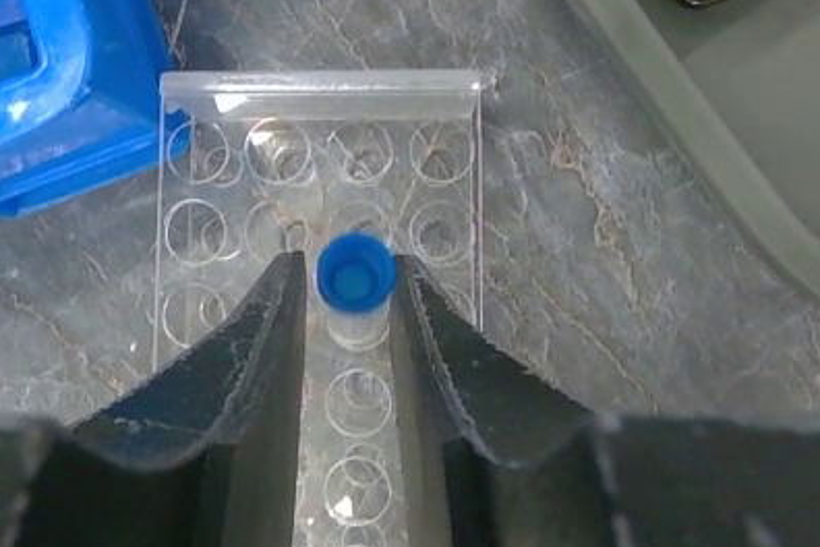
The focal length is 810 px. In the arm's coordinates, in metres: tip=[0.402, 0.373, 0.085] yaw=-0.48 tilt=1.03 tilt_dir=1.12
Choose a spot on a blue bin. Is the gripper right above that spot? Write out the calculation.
Blue bin: at (75, 59)
Going straight down, the gripper lands at: (348, 276)
Error right in the image ≈ -0.046 m
Error up in the image ≈ 0.037 m
Image right, in the arm's axes = (cos(yaw), sin(yaw)) = (cos(-0.48), sin(-0.48)) = (0.887, -0.462)
Image up, in the arm's axes = (-sin(yaw), cos(yaw)) = (0.462, 0.887)
Move = error right · image right + error up · image up = -0.046 · (0.887, -0.462) + 0.037 · (0.462, 0.887) = (-0.024, 0.054) m
Goal = tip + move = (0.402, 0.373) + (-0.024, 0.054) = (0.378, 0.427) m
Length of the move = √((-0.024)² + 0.054²) = 0.059 m
Lined up (within 0.02 m)? 0.059 ≥ 0.02, so no
